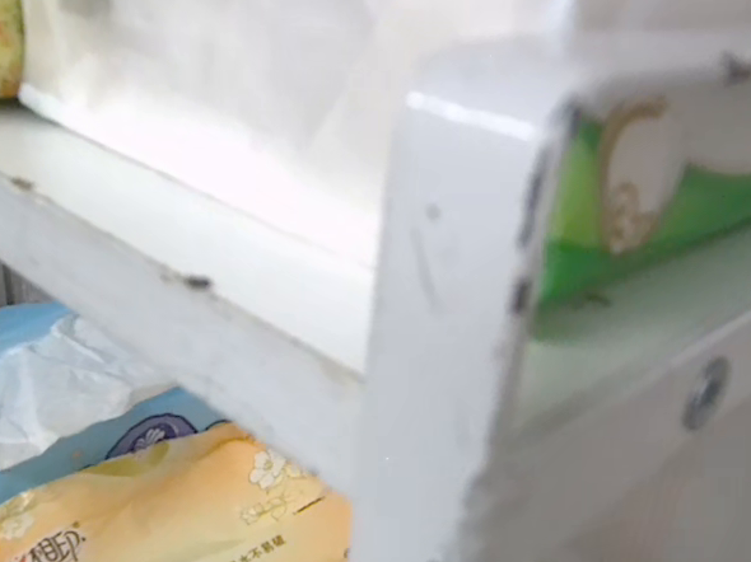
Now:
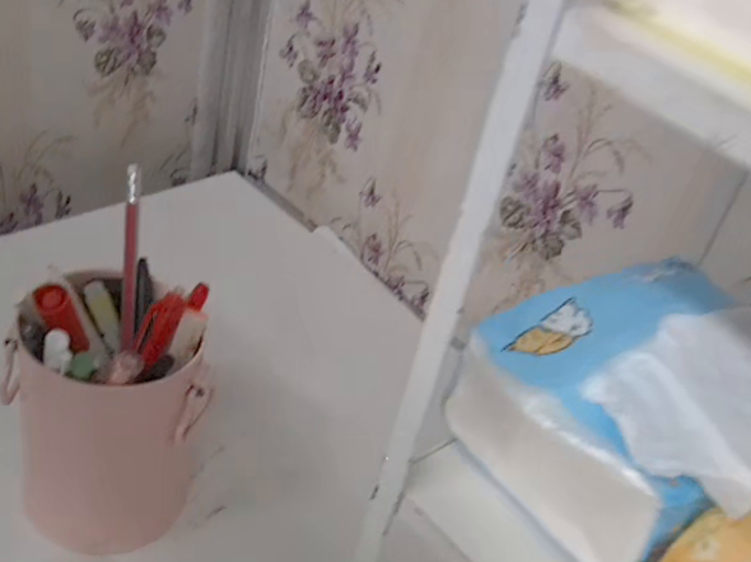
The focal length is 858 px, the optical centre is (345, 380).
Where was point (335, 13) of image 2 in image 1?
hidden
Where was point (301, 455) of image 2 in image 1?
out of view
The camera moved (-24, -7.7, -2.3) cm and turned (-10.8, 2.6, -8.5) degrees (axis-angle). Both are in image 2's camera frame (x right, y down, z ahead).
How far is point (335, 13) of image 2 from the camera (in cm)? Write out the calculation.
Same point in image 1: hidden, so can't triangulate
Depth by eye ≈ 71.2 cm
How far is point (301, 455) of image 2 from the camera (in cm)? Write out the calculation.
Same point in image 1: out of view, so can't triangulate
Depth by eye ≈ 56.9 cm
